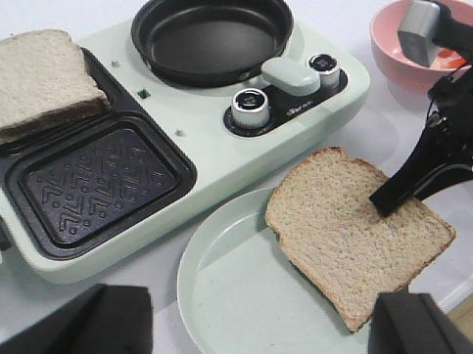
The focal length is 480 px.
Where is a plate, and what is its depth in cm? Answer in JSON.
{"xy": [256, 317], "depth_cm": 38.1}
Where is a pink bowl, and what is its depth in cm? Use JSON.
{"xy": [414, 77], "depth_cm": 48.6}
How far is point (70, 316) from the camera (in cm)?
9.2
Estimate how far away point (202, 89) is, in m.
0.463
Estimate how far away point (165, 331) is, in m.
0.381
